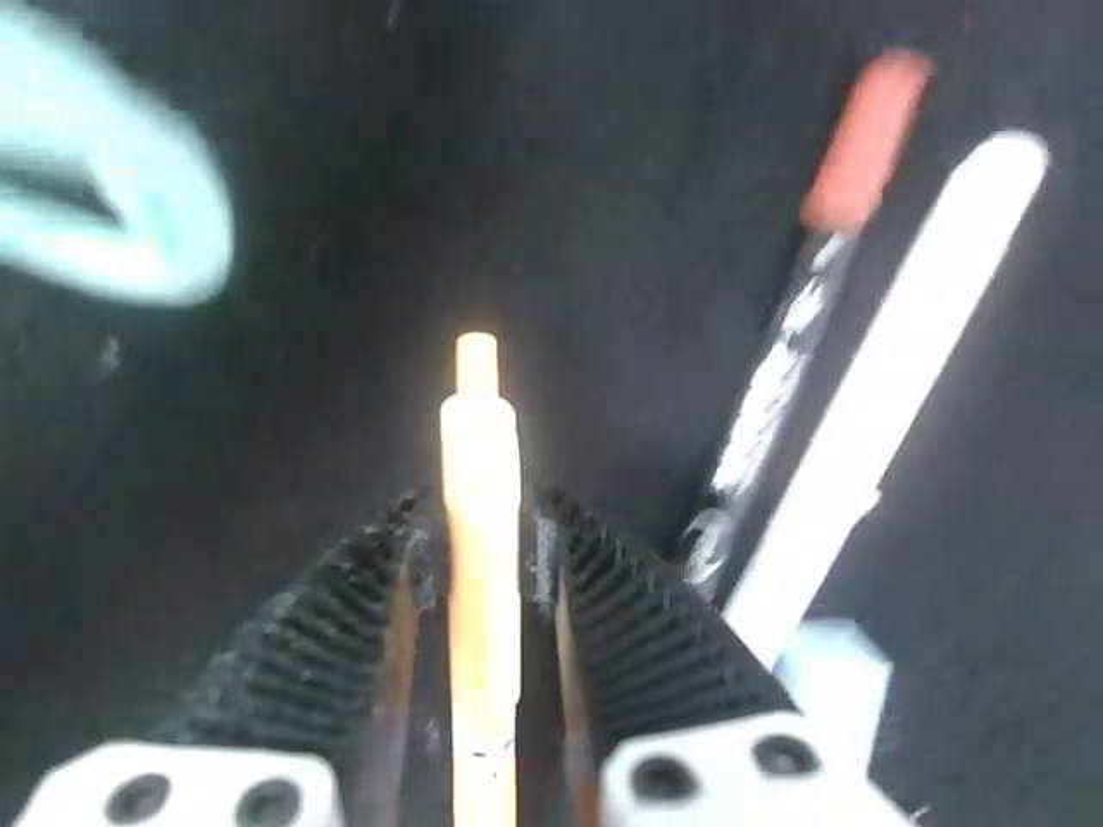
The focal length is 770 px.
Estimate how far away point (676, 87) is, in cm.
12.3
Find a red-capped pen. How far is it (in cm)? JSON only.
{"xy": [855, 147], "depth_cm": 12.4}
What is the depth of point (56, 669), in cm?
14.2
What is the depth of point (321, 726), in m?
0.09
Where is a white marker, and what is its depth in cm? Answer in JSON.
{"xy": [897, 371], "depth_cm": 13.3}
